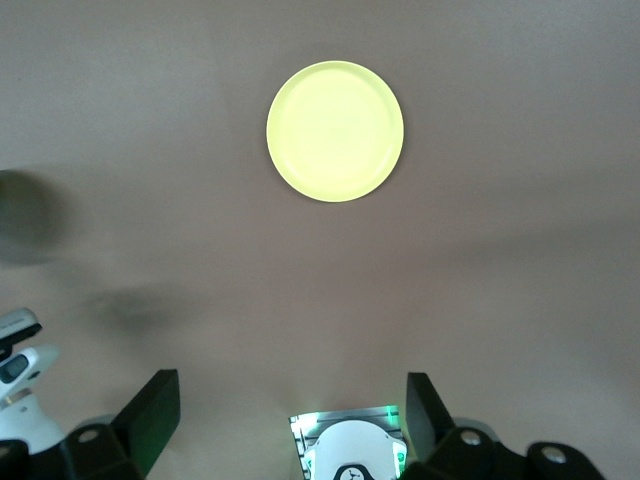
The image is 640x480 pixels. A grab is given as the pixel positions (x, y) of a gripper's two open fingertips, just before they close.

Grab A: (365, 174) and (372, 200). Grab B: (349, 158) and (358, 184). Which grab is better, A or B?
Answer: A

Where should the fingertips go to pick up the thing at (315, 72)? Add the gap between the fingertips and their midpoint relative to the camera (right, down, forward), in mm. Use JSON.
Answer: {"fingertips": [[374, 135], [417, 142]], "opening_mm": 61, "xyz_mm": [101, -141, 533]}

